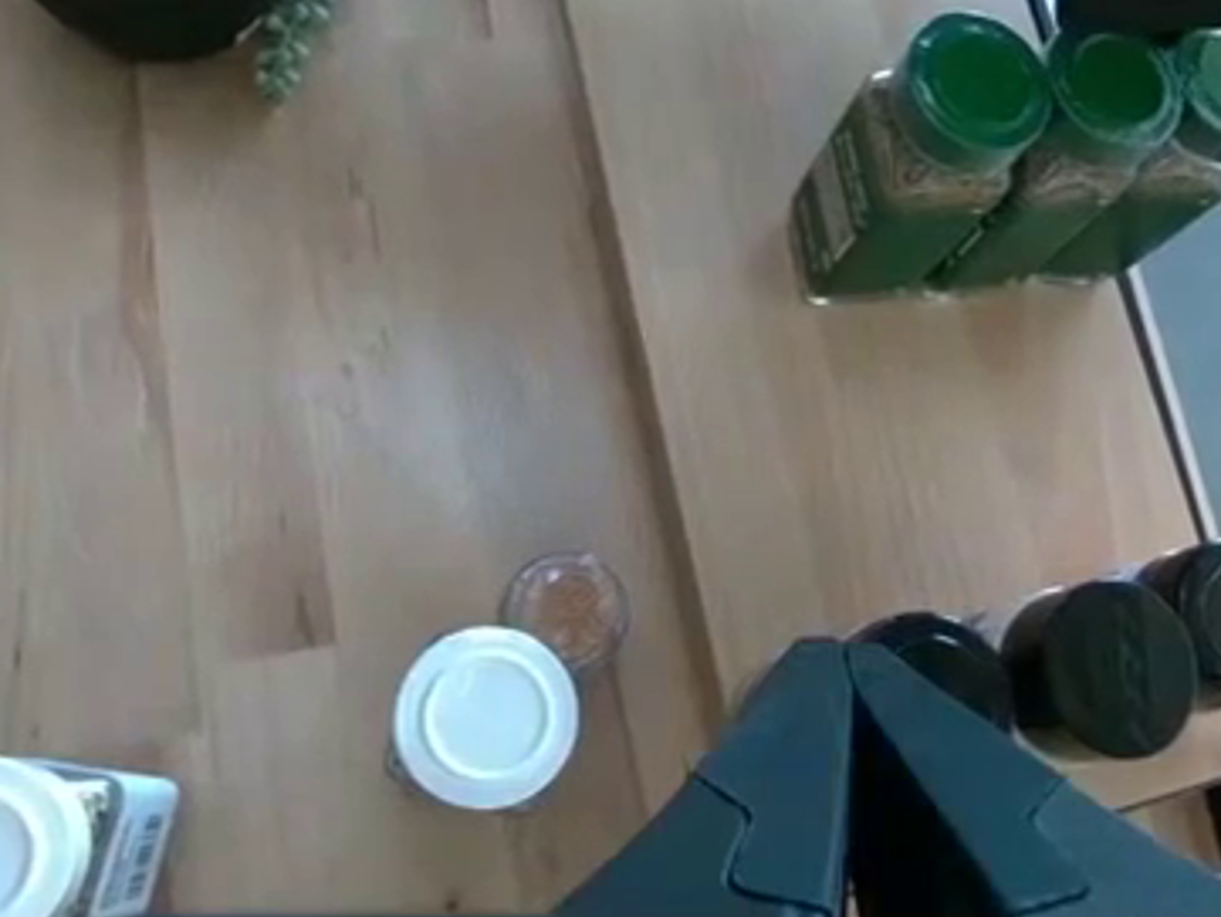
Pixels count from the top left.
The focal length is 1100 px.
In this image, is the green cap @ (972, 103) narrower than 7 cm? Yes.
From where this photo was taken, how far away is the green-capped spice jar @ (904, 184) (centimeters)? Number only. 32.2
Planning a pinch grasp: is the green-capped spice jar @ (904, 184) narrower than the 10 cm finger gap? Yes.
